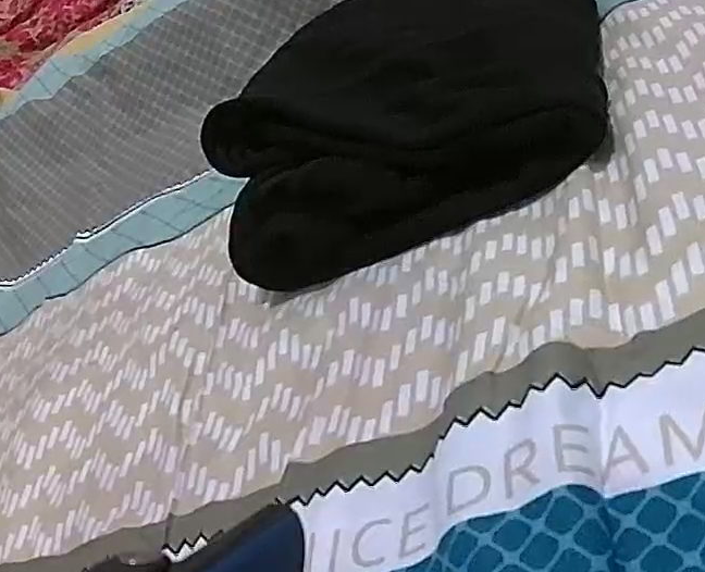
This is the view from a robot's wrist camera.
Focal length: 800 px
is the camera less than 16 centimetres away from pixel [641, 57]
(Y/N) N.
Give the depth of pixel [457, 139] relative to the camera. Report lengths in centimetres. Approximately 35.3 centimetres.
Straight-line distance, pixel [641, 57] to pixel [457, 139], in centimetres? Approximately 10.5 centimetres.
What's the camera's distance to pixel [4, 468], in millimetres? Approximately 430 millimetres.
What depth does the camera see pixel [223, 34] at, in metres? Approximately 0.704 metres.
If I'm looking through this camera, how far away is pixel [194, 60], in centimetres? Approximately 71.8 centimetres.
